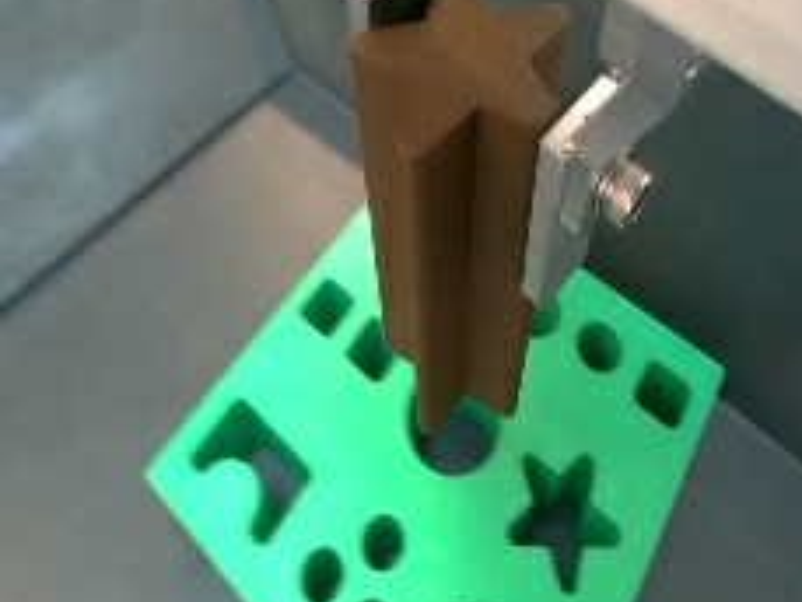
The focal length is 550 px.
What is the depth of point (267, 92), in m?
0.50
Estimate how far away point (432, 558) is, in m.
0.27
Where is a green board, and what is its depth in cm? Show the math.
Location: (457, 540)
Endpoints: (201, 404), (644, 580)
Size in pixels = √((644 − 201)² + (580 − 404)²) = 477 px
Real size ≈ 24.4 cm
Distance from the camera = focal length × real size / size in pixels = 550 × 24.4 / 477 = 28.1 cm
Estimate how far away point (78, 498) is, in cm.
33.7
